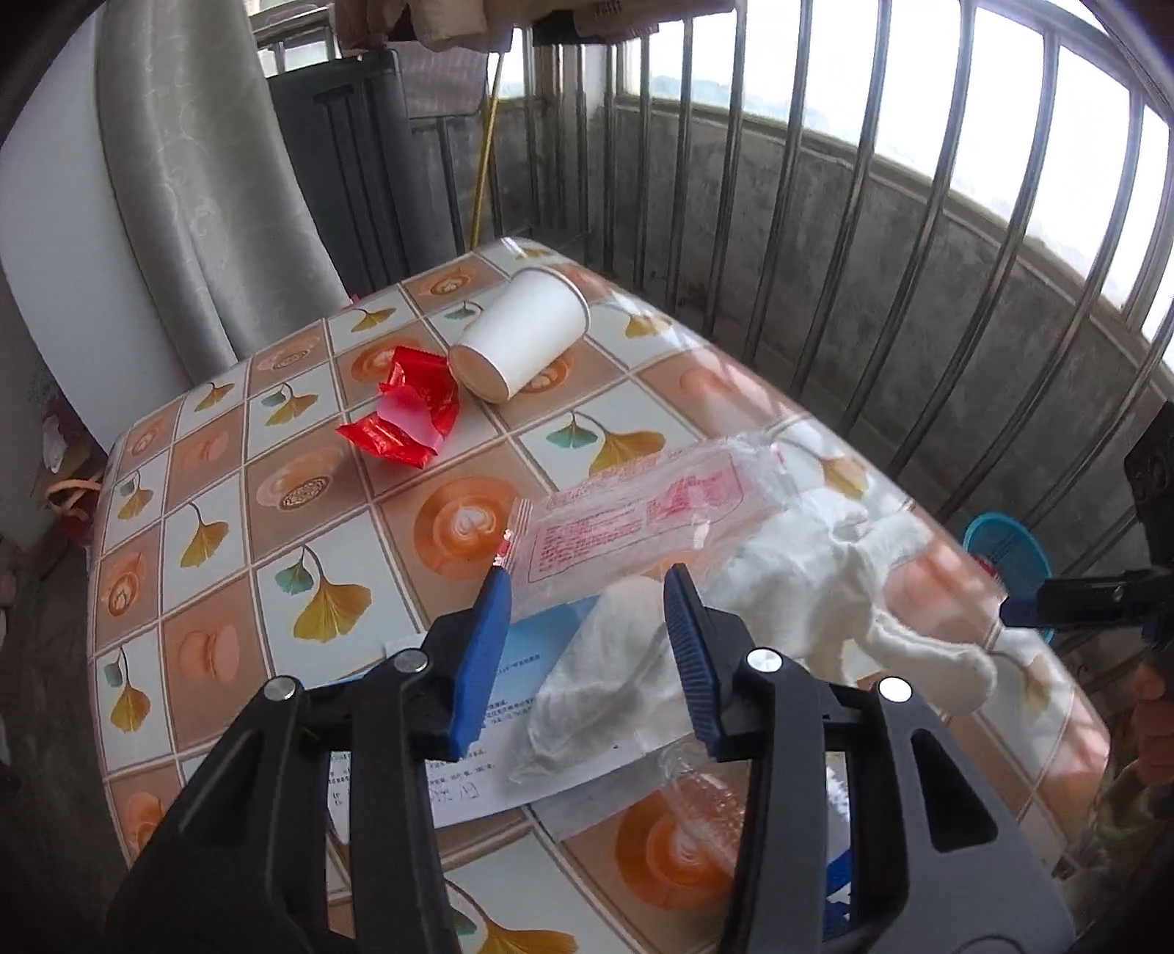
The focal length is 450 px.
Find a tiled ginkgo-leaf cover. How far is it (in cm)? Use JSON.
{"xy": [219, 529], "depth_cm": 23.9}
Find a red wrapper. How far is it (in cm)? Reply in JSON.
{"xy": [412, 422], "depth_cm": 26.8}
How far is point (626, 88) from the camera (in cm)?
88.8
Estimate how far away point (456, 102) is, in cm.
86.2
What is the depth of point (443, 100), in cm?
84.9
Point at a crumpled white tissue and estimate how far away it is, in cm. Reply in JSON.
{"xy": [602, 696], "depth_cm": 13.0}
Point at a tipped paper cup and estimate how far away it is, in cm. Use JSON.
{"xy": [525, 335], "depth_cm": 28.1}
